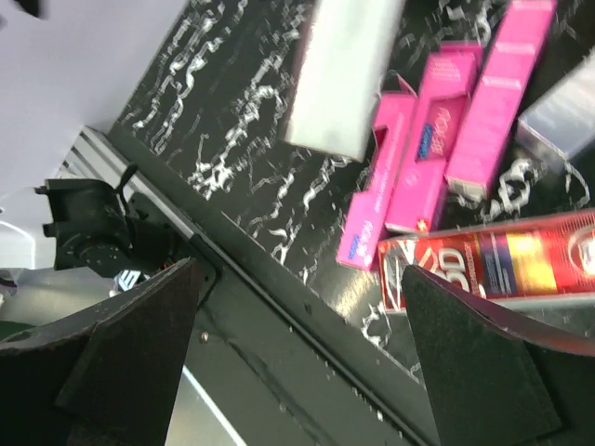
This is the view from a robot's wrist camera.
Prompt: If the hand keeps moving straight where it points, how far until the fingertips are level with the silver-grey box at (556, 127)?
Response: 14.0 cm

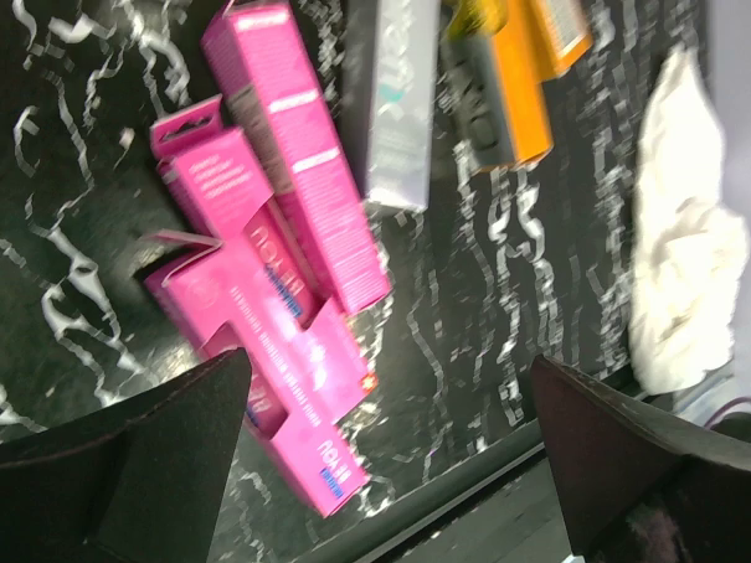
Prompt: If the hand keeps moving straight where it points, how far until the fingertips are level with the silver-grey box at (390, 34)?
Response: 20.8 cm

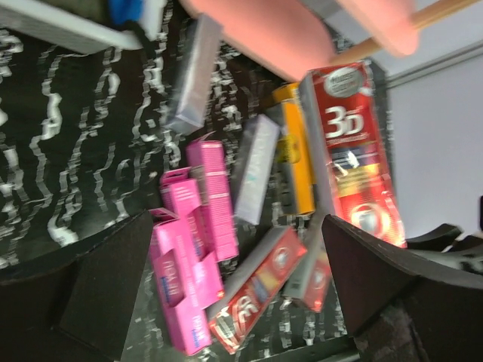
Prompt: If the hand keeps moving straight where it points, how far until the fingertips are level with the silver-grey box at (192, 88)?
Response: 25.7 cm

